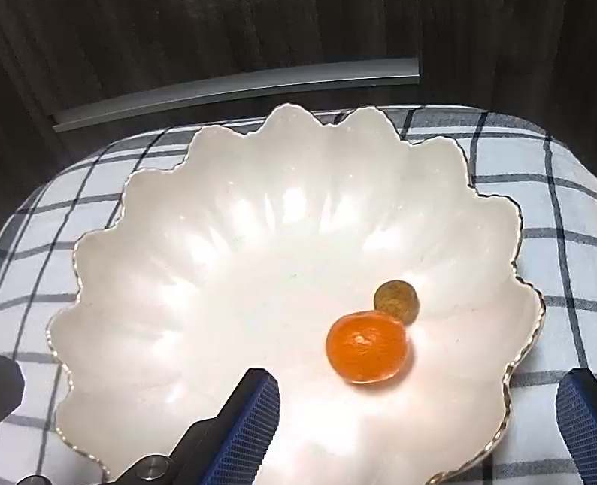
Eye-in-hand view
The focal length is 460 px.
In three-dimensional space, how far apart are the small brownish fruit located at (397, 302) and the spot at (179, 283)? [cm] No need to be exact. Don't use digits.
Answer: Sixteen centimetres.
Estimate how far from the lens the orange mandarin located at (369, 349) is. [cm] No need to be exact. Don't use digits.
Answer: Twenty-four centimetres.
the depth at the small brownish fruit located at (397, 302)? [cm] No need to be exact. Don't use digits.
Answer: Twenty-six centimetres.
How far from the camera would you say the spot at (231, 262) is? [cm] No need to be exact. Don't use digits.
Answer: Thirty-four centimetres.
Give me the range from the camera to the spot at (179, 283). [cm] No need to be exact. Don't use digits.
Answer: Thirty-three centimetres.
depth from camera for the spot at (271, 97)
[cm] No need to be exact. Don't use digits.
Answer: Sixty centimetres.
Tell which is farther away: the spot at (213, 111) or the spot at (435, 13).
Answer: The spot at (213, 111).
